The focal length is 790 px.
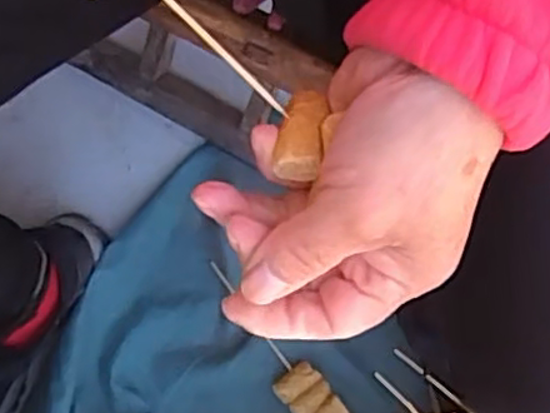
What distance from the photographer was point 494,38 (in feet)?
0.809

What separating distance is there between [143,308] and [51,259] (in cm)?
11.2

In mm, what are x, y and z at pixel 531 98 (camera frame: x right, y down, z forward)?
(84, -36, 253)

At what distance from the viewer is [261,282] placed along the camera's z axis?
0.292m

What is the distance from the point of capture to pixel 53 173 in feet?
2.532

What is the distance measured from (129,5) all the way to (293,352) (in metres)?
0.387

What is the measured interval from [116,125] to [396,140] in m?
0.560

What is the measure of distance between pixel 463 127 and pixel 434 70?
2.1cm

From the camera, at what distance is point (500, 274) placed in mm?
349

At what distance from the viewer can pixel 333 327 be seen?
299mm

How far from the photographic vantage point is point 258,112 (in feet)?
2.388

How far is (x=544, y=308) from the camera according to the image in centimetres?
33.2

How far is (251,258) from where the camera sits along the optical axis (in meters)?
0.292

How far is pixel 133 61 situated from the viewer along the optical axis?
2.511ft

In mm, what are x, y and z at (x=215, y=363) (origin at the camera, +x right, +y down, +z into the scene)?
(-53, 140, 734)

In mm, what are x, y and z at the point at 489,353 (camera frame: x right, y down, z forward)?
(95, 64, 351)
